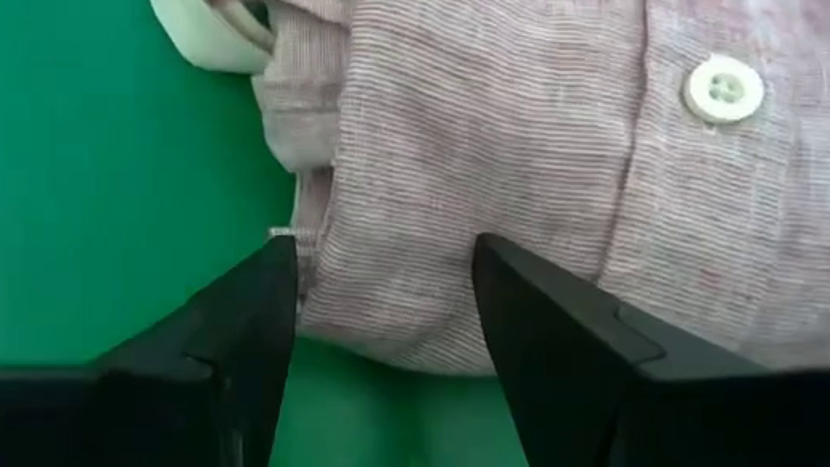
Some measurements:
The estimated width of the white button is 1.3 cm.
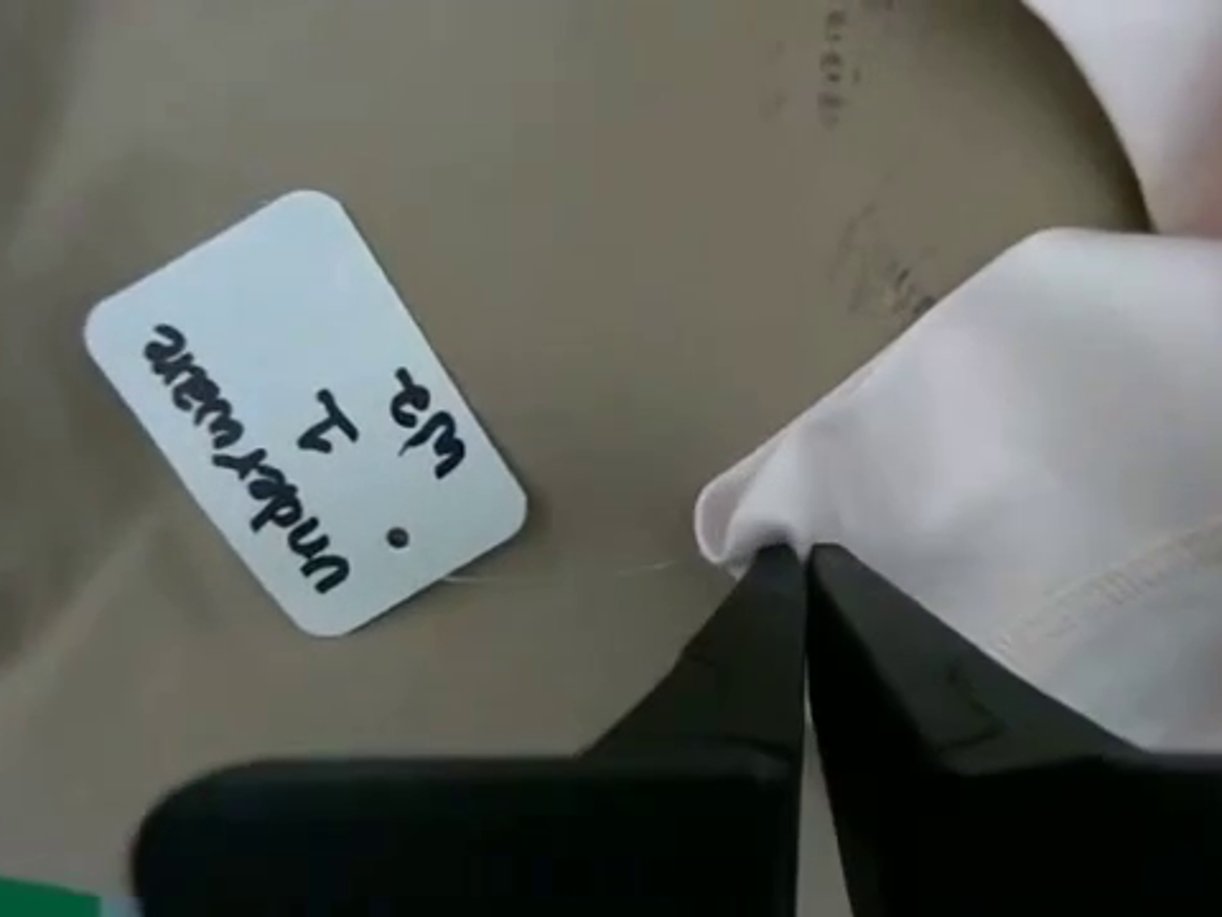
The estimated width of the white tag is 3.5 cm.
